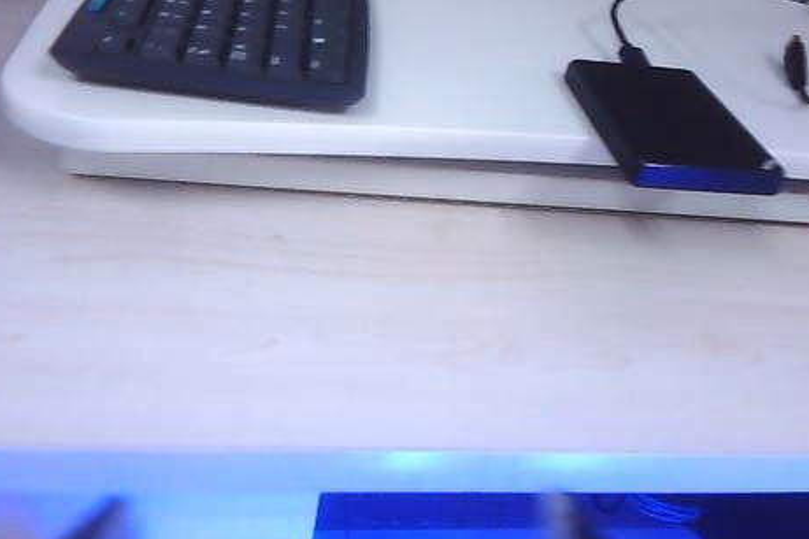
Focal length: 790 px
Is the strip of image to the left of the portable hard drive wider than the strip to its right?
yes

If the camera wanted to lean toward the portable hard drive, which way would it lean, left or right?
right

